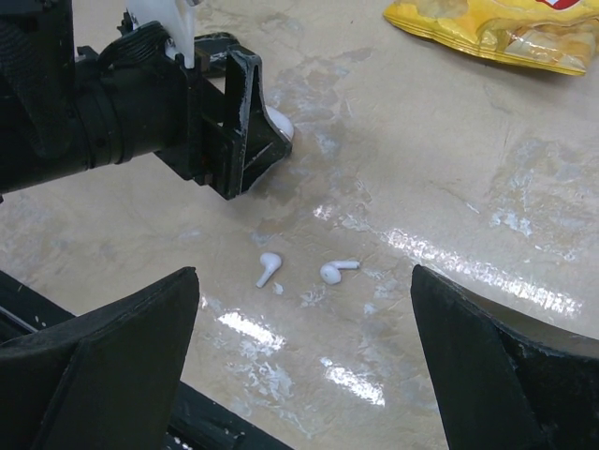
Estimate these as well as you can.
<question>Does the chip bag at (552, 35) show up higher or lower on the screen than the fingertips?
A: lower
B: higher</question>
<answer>B</answer>
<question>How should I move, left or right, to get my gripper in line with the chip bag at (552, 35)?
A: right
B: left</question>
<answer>A</answer>
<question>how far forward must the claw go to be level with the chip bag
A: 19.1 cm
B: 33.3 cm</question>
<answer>A</answer>
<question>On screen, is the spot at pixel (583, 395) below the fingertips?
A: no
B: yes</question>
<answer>B</answer>
